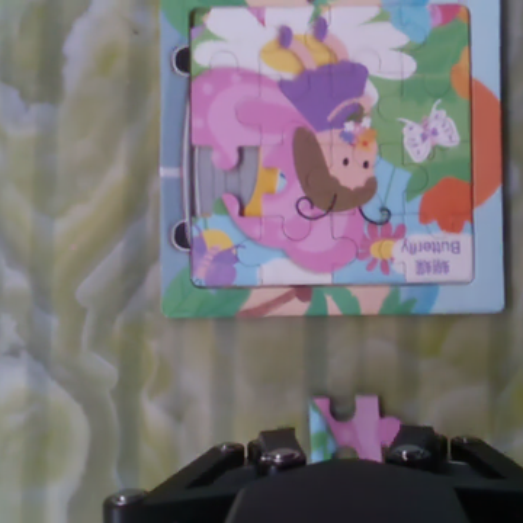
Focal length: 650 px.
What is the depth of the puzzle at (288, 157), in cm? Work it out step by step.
Actual size ~ 13.6 cm
Edge pixels: (163, 157), (478, 157)
Apparent size = 478 - 163 = 315 px
Distance from the camera = focal length * actual size / apparent size = 650 * 13.6 / 315 = 28.1 cm
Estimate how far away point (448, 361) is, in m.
0.283
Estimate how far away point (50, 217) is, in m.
0.287
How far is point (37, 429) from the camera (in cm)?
28.3
